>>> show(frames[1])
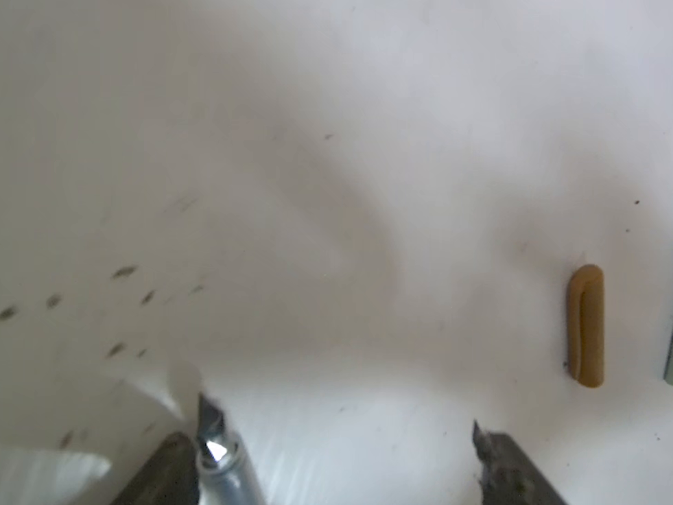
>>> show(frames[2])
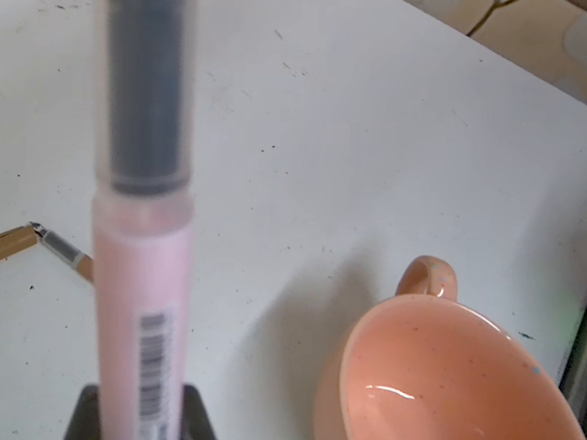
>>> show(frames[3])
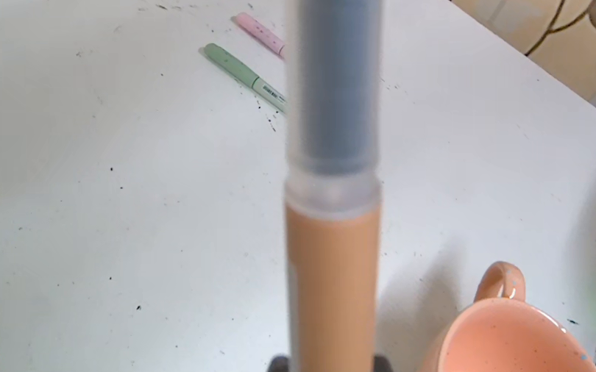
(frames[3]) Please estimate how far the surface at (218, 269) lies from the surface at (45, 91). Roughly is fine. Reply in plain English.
I get 20 cm.
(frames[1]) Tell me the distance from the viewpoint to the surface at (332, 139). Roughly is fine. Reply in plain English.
It's 11 cm away.
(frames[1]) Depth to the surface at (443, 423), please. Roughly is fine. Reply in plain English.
Maybe 17 cm.
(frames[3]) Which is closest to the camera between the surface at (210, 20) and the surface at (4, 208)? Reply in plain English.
Looks like the surface at (4, 208).
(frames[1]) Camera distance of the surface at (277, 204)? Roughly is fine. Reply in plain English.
About 10 cm.
